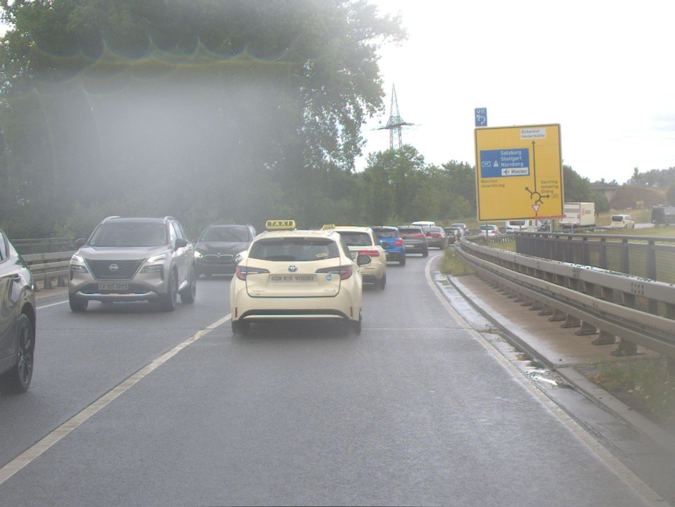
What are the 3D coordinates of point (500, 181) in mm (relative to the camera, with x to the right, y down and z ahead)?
(7762, -3427, 69015)

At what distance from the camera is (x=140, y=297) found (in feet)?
84.1

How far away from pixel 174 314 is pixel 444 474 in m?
15.8

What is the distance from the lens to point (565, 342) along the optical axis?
1737 centimetres

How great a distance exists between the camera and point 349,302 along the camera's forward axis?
18.6 meters

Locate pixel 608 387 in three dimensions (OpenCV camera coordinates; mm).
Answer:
(2452, 1203, 13133)

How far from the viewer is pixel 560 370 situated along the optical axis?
47.6ft

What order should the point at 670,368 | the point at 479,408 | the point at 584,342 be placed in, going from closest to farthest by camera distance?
1. the point at 479,408
2. the point at 670,368
3. the point at 584,342

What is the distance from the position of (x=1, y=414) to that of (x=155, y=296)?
1422 centimetres

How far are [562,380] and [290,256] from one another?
6.39 m

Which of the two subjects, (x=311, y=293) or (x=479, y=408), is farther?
(x=311, y=293)

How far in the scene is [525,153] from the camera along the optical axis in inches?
2708

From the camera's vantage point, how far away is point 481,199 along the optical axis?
69.2m

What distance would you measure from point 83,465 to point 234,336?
10054 millimetres

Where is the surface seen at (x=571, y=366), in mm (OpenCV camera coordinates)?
(2380, 1142, 14760)

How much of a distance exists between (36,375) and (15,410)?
1.91 m

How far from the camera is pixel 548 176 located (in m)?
68.7

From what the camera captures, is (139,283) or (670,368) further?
(139,283)

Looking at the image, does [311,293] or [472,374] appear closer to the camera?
[472,374]

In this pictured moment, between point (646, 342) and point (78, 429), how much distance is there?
5324mm

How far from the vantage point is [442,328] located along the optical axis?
20931 millimetres

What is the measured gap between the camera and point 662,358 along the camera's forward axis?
43.5 feet

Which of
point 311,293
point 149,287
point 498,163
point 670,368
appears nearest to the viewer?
point 670,368
